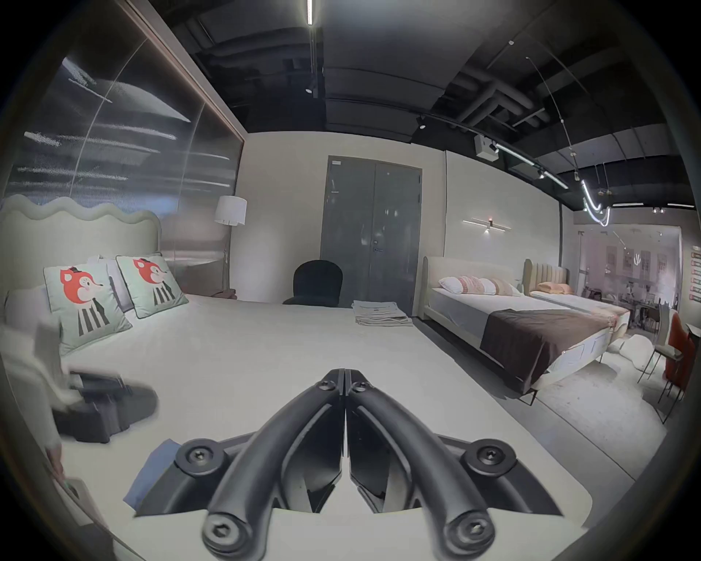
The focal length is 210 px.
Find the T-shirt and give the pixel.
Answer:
(152, 470)

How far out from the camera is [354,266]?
9.535 feet

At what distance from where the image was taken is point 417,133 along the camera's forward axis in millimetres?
2703

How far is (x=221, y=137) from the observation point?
1.89 m

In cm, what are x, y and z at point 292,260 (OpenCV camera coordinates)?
(-80.3, -29.1, 278.0)

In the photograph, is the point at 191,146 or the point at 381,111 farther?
the point at 381,111

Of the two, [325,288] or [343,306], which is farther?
[343,306]

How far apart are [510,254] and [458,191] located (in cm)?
158.3

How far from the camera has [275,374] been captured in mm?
543

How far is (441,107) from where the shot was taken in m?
2.48

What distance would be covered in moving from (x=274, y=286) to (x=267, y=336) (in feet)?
6.92

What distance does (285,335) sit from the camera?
83.0 cm

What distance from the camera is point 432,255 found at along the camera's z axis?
299.3cm

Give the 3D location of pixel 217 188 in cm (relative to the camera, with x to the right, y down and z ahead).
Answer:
(-169.6, -118.2, 211.4)

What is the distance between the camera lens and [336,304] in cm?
184.9

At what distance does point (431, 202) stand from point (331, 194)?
1509 mm

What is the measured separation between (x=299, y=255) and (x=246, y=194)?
1.21 m

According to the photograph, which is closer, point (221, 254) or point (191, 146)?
point (191, 146)
